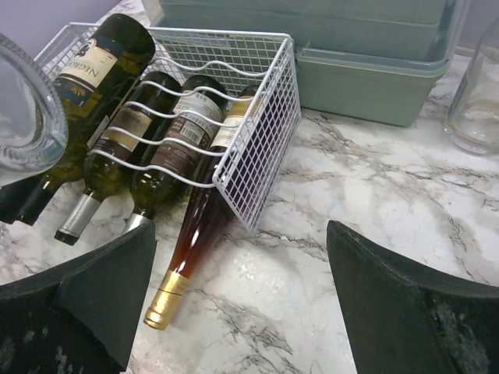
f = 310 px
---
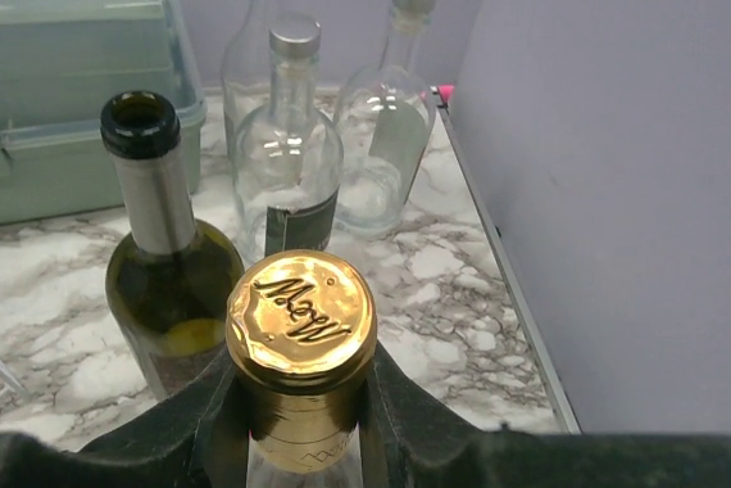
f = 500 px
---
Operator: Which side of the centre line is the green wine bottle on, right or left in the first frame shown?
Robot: left
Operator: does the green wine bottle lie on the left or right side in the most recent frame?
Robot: left
